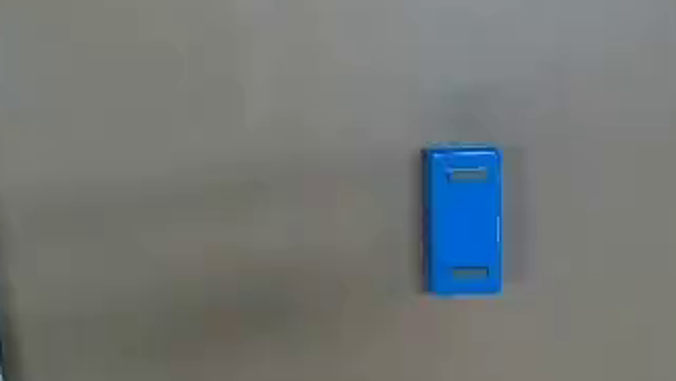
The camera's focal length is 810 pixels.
Prompt: Which direction, left or right, would you tug the blue eraser to get it farther from the middle of the image?
Response: right

Prompt: Would the centre of the photo get closer to the blue eraser if the blue eraser were nudged slightly rightward?
Response: no

